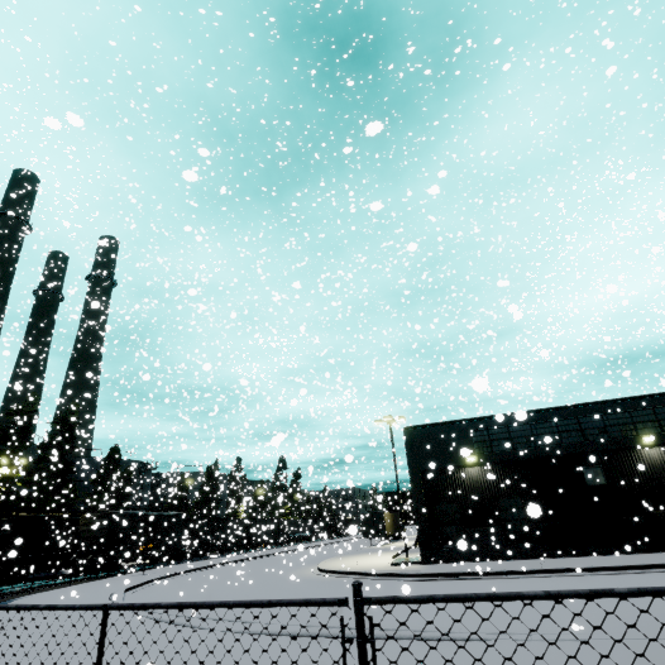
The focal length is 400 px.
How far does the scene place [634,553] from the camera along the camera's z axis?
66.1ft

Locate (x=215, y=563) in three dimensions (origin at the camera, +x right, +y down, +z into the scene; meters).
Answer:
(-10.73, 21.35, 36.49)

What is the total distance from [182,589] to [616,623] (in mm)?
21545

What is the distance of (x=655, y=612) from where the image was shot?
10.2 m

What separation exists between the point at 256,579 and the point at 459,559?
12.4 meters

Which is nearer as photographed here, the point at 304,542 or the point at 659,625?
the point at 659,625

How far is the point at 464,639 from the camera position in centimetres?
819

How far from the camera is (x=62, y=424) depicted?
4346cm

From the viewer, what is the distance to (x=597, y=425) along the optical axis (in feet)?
75.8

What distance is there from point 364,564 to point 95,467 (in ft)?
150

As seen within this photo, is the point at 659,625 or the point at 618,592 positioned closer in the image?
the point at 618,592

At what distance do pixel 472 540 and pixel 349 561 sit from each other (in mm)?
10091

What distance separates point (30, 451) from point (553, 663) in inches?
2123

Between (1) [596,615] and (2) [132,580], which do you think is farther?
(2) [132,580]

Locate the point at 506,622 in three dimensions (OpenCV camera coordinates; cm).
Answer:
(456, 764, 1030)

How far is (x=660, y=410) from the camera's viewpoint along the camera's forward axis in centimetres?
2250

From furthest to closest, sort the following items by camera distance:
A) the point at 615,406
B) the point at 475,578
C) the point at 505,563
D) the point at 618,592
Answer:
1. the point at 615,406
2. the point at 505,563
3. the point at 475,578
4. the point at 618,592

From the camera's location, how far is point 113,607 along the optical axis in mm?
2694

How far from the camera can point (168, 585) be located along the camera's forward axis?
24995 millimetres

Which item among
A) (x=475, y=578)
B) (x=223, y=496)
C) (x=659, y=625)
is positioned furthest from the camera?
(x=223, y=496)

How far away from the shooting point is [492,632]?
27.8 feet

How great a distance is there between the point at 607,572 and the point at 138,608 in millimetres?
20713

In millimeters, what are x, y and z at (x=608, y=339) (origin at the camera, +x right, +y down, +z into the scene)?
(4846, 153, 7061)
